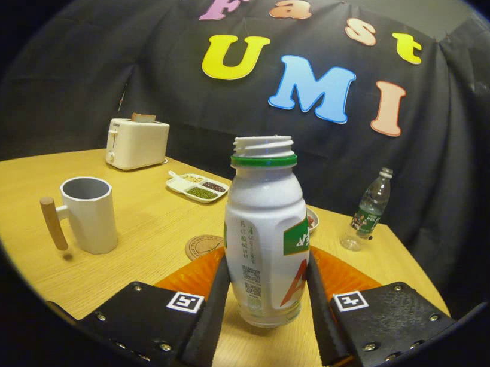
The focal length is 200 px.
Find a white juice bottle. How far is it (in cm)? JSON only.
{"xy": [267, 222], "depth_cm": 9.3}
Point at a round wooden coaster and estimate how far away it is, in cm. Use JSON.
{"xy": [203, 243], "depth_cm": 30.3}
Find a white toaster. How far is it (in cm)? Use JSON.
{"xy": [136, 141], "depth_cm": 52.0}
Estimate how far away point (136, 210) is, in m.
0.344
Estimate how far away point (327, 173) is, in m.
0.819
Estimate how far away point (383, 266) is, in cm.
33.1
